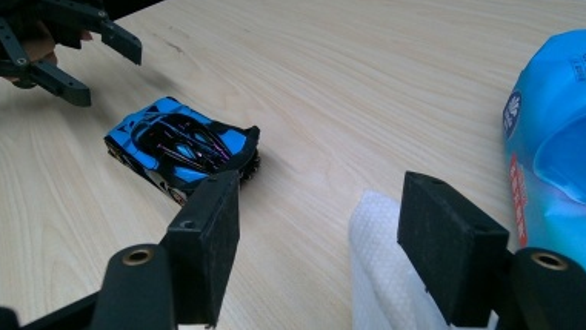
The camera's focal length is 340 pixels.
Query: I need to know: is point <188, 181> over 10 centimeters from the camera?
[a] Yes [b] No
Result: a
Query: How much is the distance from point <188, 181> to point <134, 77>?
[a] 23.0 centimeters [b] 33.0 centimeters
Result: a
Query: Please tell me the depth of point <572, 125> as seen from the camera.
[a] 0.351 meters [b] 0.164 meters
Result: b
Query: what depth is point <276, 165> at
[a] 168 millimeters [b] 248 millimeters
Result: b
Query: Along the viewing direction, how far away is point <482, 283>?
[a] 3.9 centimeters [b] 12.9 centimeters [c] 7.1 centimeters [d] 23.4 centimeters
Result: c
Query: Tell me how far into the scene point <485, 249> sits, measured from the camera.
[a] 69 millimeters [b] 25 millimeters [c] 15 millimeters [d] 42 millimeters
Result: a
